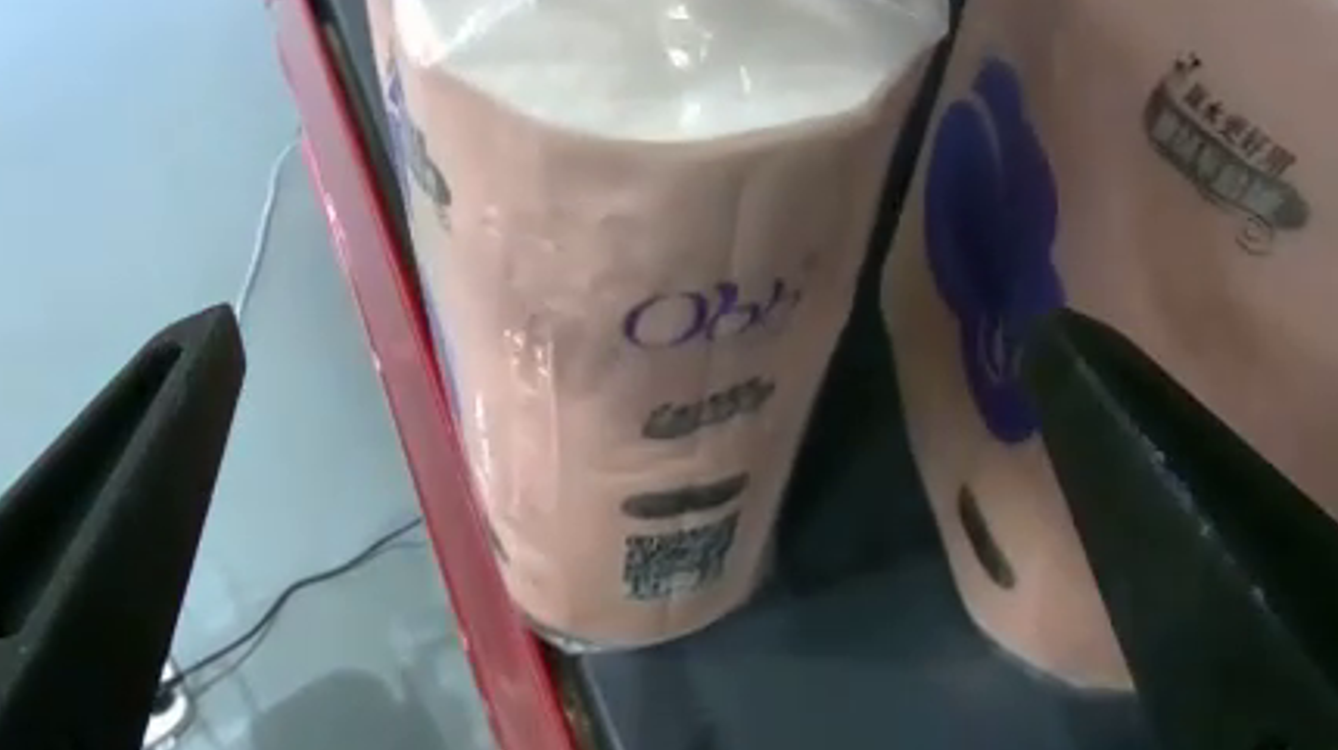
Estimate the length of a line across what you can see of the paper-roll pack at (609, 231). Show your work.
Physical size ≈ 7.0 cm
Opposite edges: (415, 231), (869, 231)
Size in the image = 869 - 415 = 454 px
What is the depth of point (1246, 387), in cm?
15.9
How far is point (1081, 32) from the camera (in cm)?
17.9
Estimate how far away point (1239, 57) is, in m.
0.141
